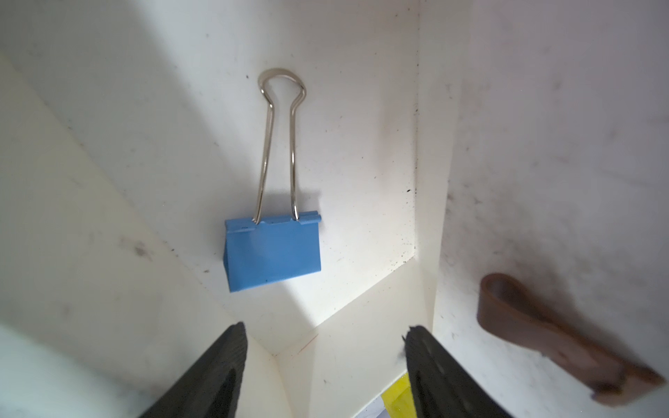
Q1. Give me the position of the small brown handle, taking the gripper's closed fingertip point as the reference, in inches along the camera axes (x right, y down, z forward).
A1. (2.2, -0.7, -0.9)

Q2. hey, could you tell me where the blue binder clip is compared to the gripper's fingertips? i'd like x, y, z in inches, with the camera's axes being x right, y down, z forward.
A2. (-1.2, -1.1, 1.3)

